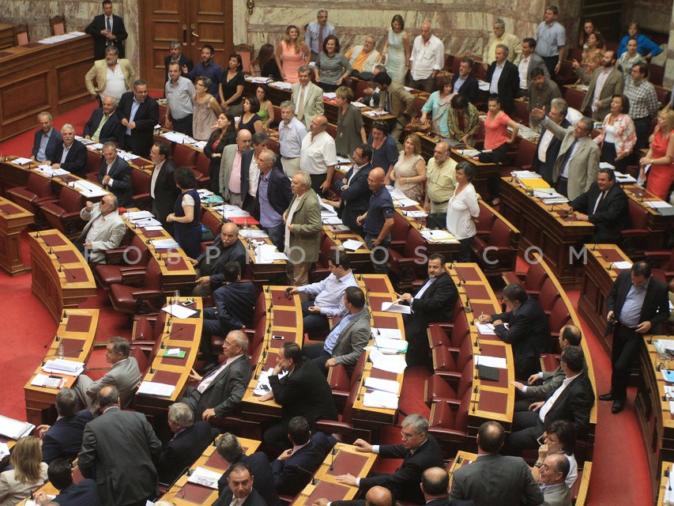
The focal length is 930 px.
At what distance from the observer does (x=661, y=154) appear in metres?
10.7

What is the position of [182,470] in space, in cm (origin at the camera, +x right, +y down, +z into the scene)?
(-118, 166, 710)

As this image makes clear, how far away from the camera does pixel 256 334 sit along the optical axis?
28.8ft

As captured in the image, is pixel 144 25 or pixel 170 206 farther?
pixel 144 25

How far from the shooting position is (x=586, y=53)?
47.4ft

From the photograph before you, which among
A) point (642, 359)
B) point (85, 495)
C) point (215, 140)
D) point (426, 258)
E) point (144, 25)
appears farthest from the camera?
point (144, 25)

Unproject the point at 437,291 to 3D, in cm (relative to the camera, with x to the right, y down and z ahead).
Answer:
(96, 37, 891)

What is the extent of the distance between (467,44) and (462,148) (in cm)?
552

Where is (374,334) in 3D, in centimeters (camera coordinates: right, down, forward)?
(34, 74, 836)

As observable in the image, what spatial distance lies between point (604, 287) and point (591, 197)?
1.31 m

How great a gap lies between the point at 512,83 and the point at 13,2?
30.7 ft

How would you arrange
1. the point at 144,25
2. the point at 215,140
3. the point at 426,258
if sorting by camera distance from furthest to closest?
the point at 144,25 > the point at 215,140 > the point at 426,258

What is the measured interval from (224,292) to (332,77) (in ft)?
22.3

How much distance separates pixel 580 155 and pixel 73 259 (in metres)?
5.73

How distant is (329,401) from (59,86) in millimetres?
10732

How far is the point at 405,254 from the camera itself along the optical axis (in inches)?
402

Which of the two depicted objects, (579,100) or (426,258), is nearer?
(426,258)

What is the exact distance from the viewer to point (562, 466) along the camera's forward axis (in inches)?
245

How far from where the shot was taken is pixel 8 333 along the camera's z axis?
9.94 metres

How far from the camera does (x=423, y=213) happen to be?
10.6 metres

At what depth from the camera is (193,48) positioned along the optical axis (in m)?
17.4

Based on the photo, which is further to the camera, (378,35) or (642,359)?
(378,35)

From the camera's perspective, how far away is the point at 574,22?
15.9m
